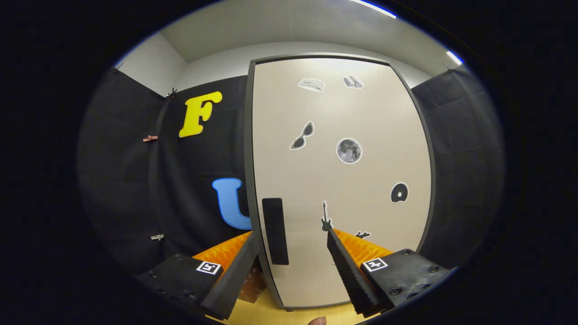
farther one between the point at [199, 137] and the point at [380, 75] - The point at [199, 137].
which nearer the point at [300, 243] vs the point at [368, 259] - The point at [368, 259].
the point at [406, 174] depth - 215 mm.
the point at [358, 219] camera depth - 219 mm.
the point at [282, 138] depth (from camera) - 241 mm.
